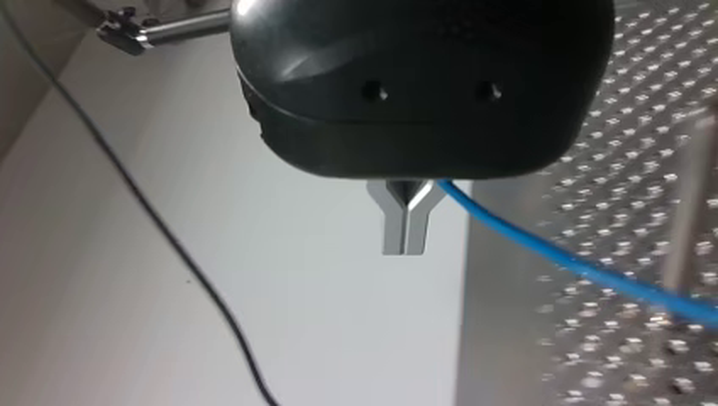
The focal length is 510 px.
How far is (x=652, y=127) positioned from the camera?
1.137 feet

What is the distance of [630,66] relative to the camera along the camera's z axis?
15.02 inches

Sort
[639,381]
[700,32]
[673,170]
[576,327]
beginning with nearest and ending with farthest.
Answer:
[639,381] < [576,327] < [673,170] < [700,32]

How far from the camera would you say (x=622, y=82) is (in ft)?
1.23

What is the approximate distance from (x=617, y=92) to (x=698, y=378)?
0.679 feet

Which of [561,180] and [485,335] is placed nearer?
[485,335]

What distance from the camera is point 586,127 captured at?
0.36 m

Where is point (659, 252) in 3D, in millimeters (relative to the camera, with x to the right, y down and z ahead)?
(172, 20, 302)

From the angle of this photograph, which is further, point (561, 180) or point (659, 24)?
point (659, 24)

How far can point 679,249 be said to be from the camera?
0.22 m

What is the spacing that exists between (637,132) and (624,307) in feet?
0.42

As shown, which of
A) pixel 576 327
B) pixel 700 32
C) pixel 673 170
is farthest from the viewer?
pixel 700 32

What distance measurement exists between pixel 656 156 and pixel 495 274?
13.0 centimetres

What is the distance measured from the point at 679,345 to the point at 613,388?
0.04 metres

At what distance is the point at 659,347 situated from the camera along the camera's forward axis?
0.891 ft

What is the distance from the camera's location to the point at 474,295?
0.32m

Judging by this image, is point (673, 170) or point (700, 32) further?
point (700, 32)

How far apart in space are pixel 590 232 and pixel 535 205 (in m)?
0.04

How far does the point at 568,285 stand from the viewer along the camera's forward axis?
0.31 meters

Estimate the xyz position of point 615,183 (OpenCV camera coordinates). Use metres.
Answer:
(0.162, -0.023, 0.333)

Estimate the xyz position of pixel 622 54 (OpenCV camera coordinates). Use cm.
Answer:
(19.5, -12.4, 39.1)

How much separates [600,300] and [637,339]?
0.092 ft

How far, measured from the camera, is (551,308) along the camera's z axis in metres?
0.30
